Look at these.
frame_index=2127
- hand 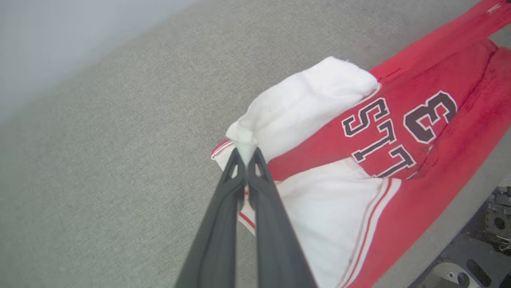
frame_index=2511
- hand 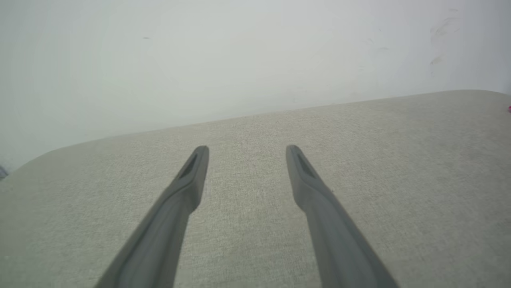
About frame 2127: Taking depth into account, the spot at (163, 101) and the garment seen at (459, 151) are 37.6cm apart.
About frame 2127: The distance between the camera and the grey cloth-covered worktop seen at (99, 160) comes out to 24.4cm.
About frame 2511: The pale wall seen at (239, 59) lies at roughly 53.4cm from the camera.
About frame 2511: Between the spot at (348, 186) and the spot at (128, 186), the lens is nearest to the spot at (348, 186).
